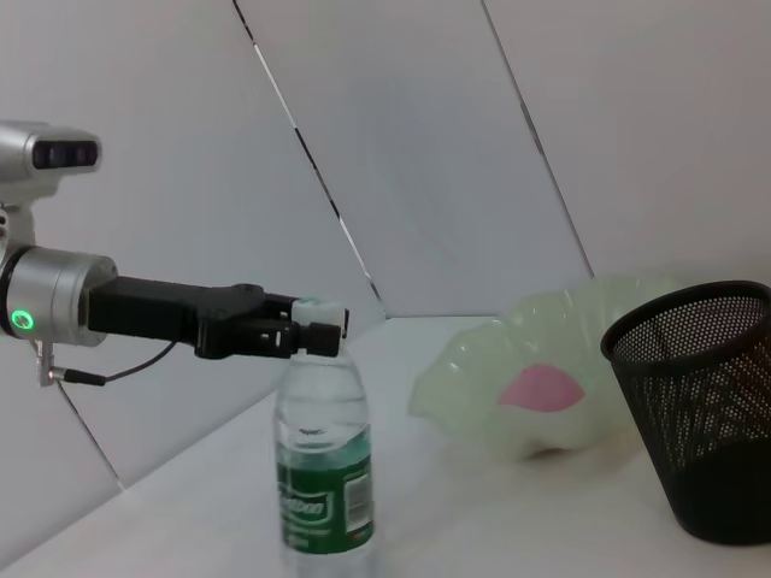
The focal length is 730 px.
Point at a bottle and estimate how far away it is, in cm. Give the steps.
Pixel: (322, 414)
Endpoints: (278, 462), (369, 458)
Apparent size = √((369 - 278)² + (462 - 458)²) = 91 px
Actual size ≈ 5.5 cm
Depth = focal length · actual size / apparent size = 730 · 5.5 / 91 = 44.1 cm
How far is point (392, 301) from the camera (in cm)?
100.0
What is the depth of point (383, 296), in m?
1.012
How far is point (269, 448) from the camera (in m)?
0.759
